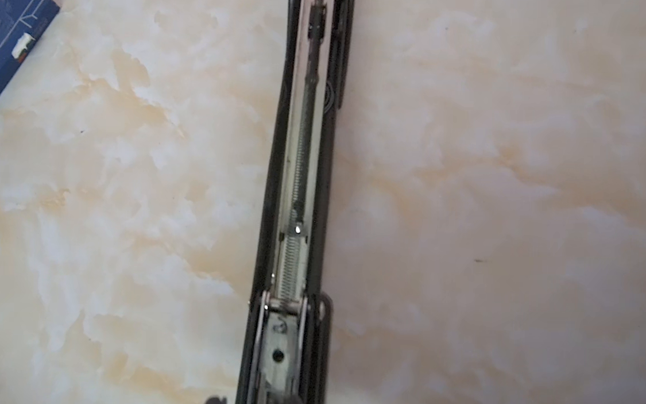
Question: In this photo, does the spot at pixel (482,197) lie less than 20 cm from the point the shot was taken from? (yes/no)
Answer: yes

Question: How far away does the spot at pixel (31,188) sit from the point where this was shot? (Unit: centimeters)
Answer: about 17.2 cm

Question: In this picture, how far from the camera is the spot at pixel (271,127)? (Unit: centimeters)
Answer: about 17.4 cm

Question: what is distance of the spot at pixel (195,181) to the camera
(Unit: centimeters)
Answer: about 17.0 cm

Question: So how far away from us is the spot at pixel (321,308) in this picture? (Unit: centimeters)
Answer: about 15.2 cm

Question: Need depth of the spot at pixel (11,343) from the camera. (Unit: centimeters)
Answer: about 15.6 cm

